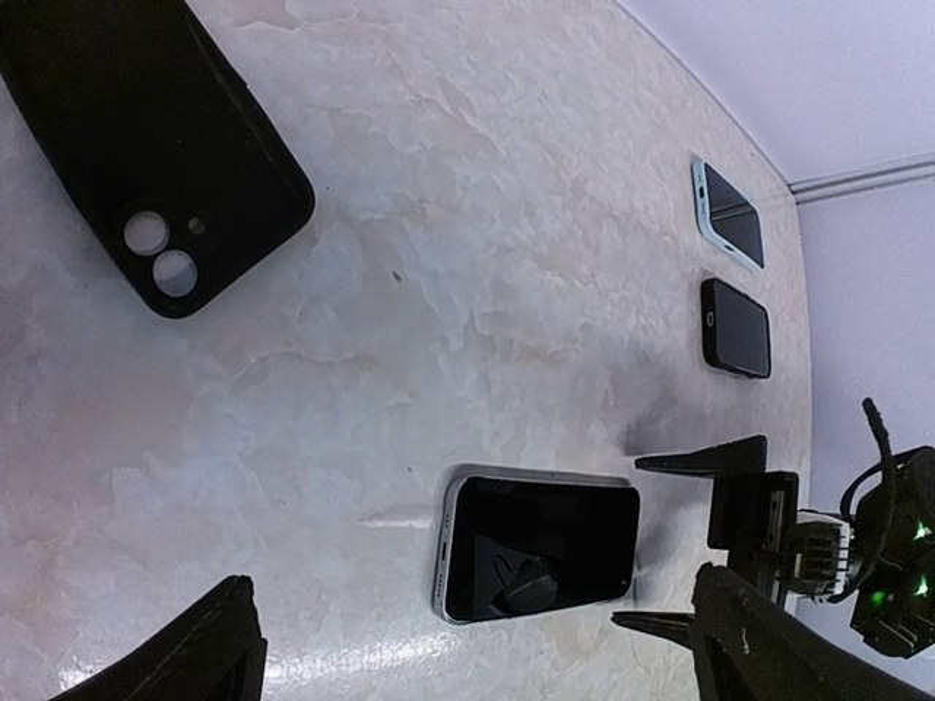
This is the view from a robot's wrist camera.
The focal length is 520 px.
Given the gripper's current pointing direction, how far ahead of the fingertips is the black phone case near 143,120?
It's 10.6 centimeters.

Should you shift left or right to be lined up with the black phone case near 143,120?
Left, as far as I can tell.

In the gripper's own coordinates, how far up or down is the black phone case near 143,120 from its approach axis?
It's 9.7 centimeters up in the gripper's frame.

